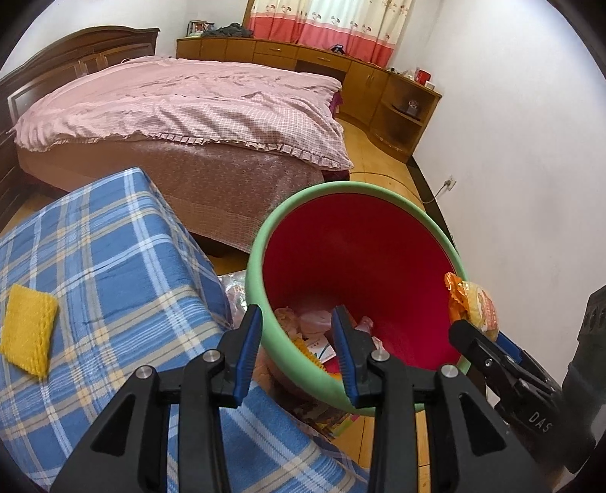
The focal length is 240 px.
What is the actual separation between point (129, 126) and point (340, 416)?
3.077 ft

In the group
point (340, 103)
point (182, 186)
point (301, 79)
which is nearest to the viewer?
point (182, 186)

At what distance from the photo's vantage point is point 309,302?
1.245 ft

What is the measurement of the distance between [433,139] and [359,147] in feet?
2.319

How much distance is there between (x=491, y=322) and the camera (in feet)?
0.418

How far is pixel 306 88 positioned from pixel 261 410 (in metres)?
1.305

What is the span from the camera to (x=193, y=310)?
0.527ft

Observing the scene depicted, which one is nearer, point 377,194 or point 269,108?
point 377,194

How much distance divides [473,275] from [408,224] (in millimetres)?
977

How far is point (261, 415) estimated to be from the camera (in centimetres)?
12.2

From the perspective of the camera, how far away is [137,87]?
812 millimetres

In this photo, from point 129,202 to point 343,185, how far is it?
25.4 cm

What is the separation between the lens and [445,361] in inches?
7.30

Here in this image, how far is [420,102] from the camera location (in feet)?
5.763

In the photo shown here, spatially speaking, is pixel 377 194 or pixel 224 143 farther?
pixel 224 143

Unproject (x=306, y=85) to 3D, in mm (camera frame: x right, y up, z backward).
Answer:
(21, 872, -1053)

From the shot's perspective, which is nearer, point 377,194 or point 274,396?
point 377,194

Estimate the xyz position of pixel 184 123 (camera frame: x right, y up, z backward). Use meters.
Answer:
(-0.333, 0.351, -0.535)

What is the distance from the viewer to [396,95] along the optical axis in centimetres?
188.1

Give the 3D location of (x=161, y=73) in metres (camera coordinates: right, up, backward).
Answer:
(-0.968, 1.198, -1.057)

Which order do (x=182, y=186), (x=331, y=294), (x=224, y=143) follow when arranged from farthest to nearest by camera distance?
(x=182, y=186), (x=224, y=143), (x=331, y=294)

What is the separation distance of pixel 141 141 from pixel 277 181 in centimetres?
44.2

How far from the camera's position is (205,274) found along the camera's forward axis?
10.86 inches
